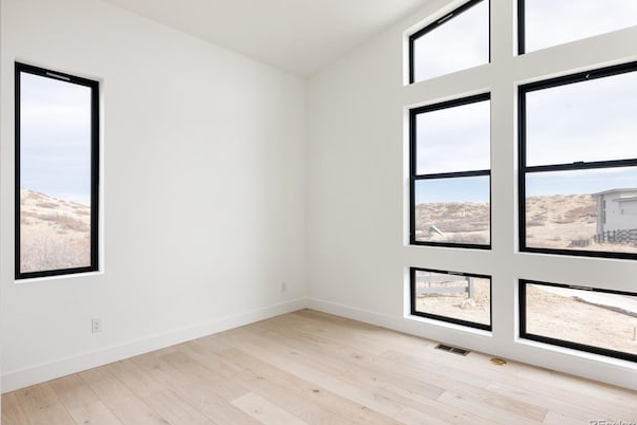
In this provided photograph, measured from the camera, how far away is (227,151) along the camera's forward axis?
4018mm

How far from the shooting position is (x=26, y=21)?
8.90ft

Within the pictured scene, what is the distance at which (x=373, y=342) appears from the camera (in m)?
3.63

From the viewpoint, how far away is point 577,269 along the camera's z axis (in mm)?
2909

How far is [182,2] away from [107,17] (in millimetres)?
624

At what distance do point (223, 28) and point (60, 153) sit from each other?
1865 mm

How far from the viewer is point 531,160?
321cm

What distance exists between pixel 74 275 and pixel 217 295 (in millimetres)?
1344

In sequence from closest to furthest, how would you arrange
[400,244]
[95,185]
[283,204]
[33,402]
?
[33,402] → [95,185] → [400,244] → [283,204]

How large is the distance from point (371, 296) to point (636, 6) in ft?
11.0

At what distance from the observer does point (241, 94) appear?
4.15 metres

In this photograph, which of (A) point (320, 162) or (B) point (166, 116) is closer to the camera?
(B) point (166, 116)

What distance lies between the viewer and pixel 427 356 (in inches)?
128

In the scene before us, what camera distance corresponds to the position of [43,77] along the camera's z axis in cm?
291

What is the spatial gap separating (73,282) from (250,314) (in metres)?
1.83

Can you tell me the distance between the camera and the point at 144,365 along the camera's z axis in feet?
10.1

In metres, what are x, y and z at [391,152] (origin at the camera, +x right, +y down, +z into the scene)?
(0.78, -0.64, 4.01)

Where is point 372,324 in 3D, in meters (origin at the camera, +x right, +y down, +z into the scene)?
(0.60, 1.23, 4.16)

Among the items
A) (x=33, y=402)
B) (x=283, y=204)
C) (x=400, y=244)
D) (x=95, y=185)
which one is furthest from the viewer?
(x=283, y=204)

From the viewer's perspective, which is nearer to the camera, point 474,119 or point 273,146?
point 474,119

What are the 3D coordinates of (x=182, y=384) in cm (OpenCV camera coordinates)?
(-100, 126, 277)

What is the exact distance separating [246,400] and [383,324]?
6.33ft

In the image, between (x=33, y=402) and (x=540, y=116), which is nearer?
(x=33, y=402)
